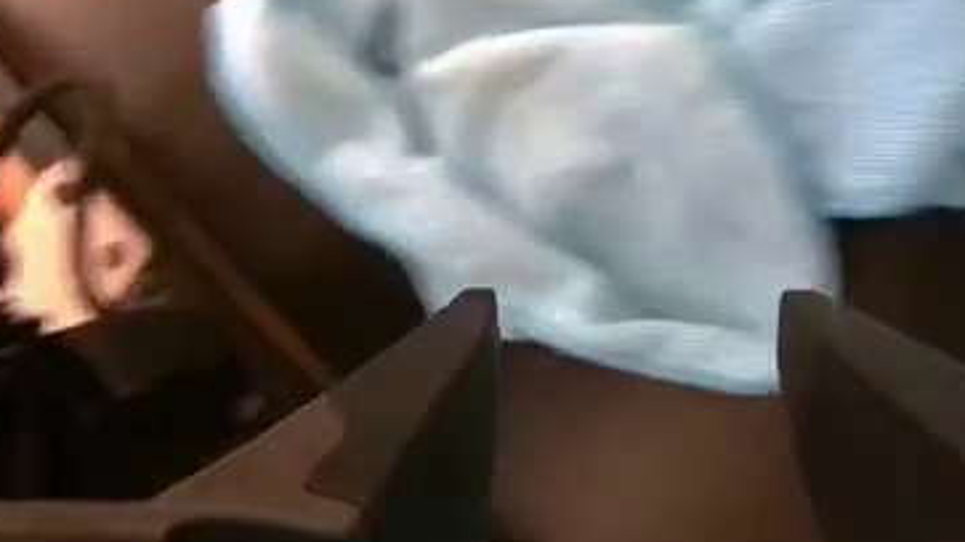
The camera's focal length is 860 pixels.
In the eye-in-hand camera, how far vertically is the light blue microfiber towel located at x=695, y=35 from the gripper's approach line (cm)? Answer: Up: 1.5 cm.
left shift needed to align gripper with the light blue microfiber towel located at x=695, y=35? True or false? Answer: False.
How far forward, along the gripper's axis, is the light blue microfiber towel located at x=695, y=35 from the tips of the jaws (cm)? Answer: Approx. 12.0 cm.
